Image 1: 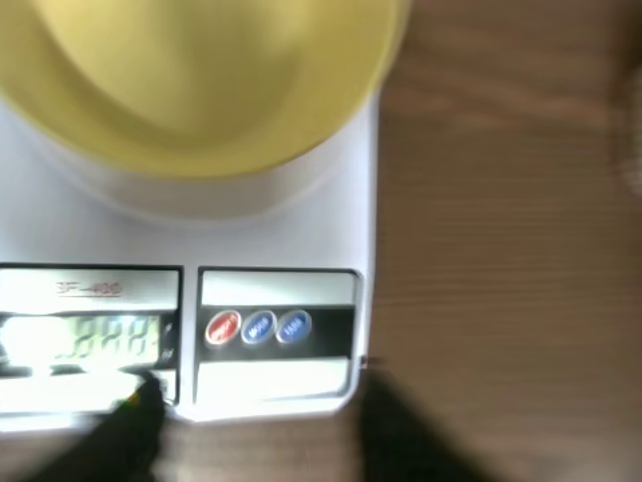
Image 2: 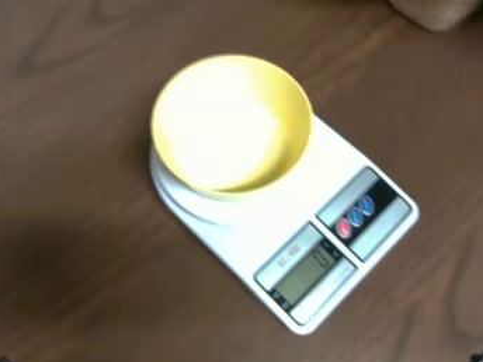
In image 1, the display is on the left.
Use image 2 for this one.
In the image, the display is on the right.
